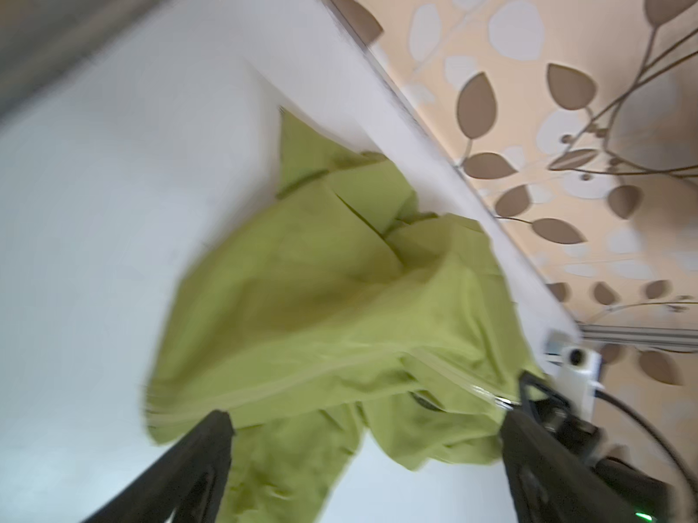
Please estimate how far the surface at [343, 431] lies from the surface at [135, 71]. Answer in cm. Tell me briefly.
distance from the surface at [343, 431] to the surface at [135, 71] is roughly 43 cm
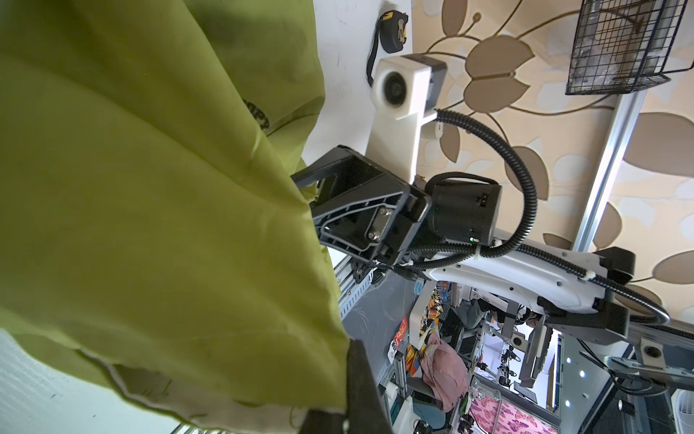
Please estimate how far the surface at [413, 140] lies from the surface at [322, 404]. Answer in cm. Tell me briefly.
distance from the surface at [413, 140] to the surface at [322, 404] is roughly 17 cm
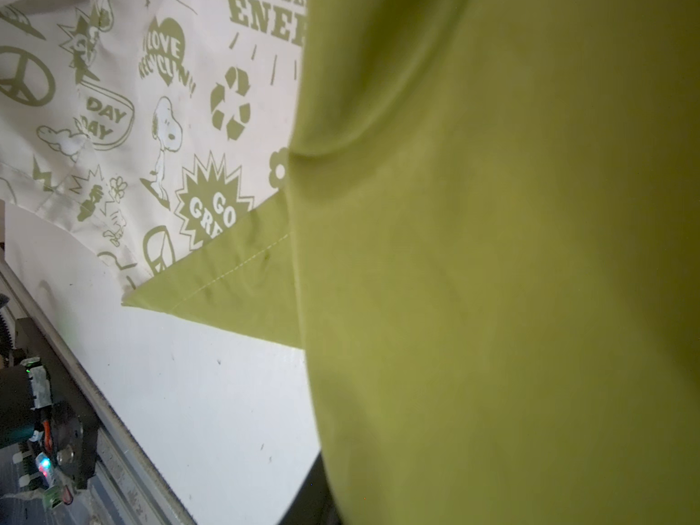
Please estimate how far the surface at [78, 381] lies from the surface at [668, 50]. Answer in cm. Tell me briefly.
distance from the surface at [78, 381] to the surface at [668, 50] is roughly 41 cm
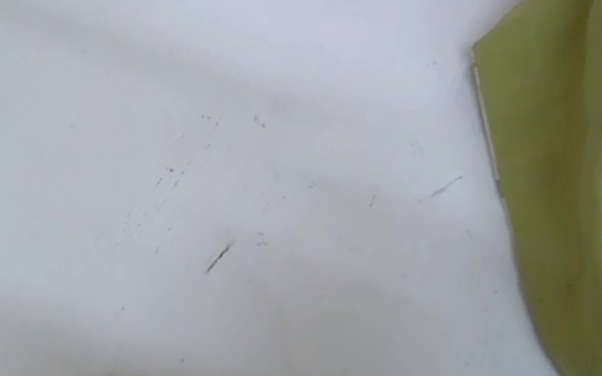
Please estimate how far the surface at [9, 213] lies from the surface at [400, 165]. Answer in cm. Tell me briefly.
distance from the surface at [9, 213] to the surface at [400, 165] is roughly 14 cm
